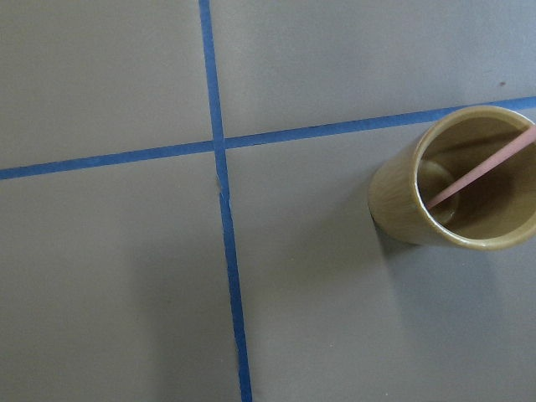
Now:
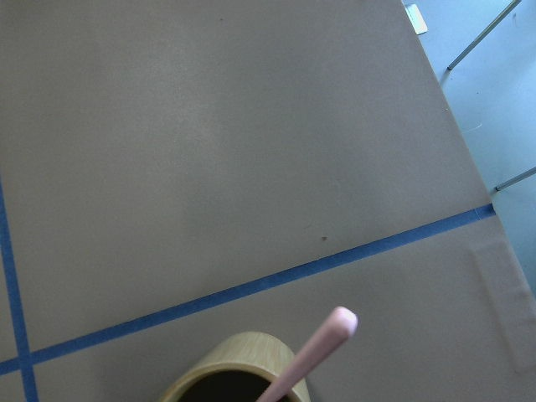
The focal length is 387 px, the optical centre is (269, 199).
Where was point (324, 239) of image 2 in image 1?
[503, 84]
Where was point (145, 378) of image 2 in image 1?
[322, 175]
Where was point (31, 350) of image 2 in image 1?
[225, 137]
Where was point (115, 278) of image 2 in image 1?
[305, 88]
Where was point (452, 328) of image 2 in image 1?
out of view
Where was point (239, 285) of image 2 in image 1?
[417, 112]
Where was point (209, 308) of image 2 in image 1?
[387, 127]
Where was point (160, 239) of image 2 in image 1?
[349, 60]
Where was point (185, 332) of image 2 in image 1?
[362, 143]
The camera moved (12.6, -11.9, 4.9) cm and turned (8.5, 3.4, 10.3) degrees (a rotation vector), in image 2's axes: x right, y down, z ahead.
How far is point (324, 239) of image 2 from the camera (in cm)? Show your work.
Match in image 1: (503, 84)
Lens distortion: small
With the camera's turn undone = (503, 84) rotated by (-8.5, -3.4, -10.3) degrees = (447, 112)
Parallax in y = 112 - 239 = -127 px
Pixels from centre = 112 - 199 = -87 px
Depth = (focal length * move down - pixels from centre * move ahead) / parallax = (387 * (-11.9) - (-87) * 4.9) / (-127) = (-4605.3 - (-426.3)) / (-127) = -4179 / (-127) = 32.9 cm
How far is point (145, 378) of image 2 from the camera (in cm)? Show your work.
Match in image 1: (322, 175)
Lens distortion: small
With the camera's turn undone = (322, 175) rotated by (-8.5, -3.4, -10.3) degrees = (299, 225)
Parallax in x = 299 - 145 = 154 px
Pixels from centre = 299 - 269 = 30 px
Depth = (focal length * move right - pixels from centre * move ahead) / parallax = (387 * 12.6 - 30 * 4.9) / 154 = (4876.2 - 147) / 154 = 4729.2 / 154 = 30.7 cm
